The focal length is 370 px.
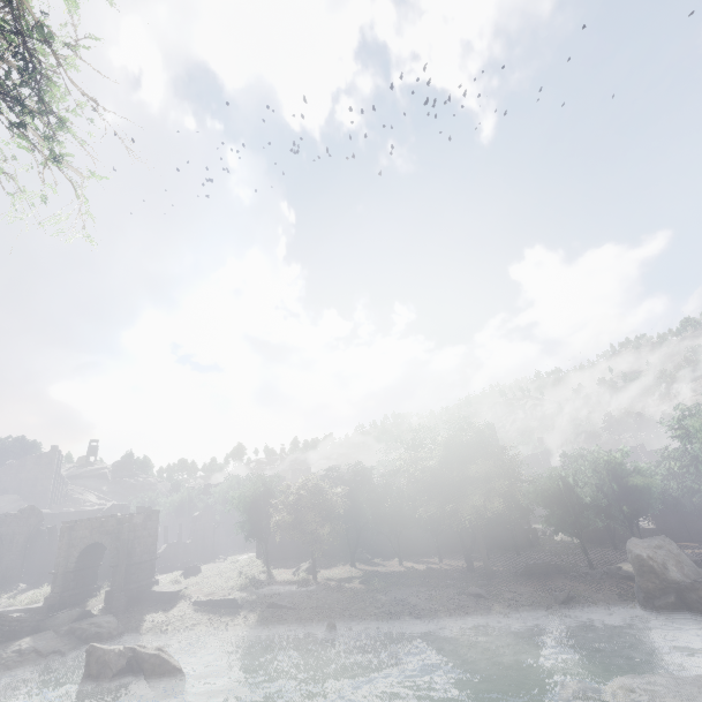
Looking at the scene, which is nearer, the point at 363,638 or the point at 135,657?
the point at 135,657

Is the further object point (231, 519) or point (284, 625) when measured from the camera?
point (231, 519)

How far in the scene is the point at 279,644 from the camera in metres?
21.5

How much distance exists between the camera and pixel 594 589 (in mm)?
25214

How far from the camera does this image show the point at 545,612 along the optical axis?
22767 mm

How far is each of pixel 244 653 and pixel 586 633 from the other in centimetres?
1910

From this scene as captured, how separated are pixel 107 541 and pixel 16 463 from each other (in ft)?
221

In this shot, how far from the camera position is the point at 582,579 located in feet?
87.8

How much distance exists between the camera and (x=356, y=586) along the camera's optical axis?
28.4 metres

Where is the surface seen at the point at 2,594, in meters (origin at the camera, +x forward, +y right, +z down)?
(32.75, -31.27, 21.82)

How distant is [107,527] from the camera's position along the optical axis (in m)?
30.5

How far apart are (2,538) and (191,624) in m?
25.7

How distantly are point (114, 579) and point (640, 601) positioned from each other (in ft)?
121

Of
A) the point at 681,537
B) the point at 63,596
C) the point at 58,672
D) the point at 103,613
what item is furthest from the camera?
the point at 681,537

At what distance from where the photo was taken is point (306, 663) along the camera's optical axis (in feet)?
64.5

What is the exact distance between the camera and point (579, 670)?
17.5 metres

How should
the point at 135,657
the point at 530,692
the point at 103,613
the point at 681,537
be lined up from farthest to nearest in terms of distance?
the point at 681,537
the point at 103,613
the point at 135,657
the point at 530,692

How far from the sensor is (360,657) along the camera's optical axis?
19660 millimetres

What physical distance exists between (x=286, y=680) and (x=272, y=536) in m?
26.9

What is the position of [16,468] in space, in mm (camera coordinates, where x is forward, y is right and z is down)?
(75083, -68851, 24176)

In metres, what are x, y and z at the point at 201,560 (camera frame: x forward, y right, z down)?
(46.04, -18.83, 26.28)

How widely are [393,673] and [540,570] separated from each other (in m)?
15.9

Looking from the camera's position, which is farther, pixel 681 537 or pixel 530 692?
pixel 681 537
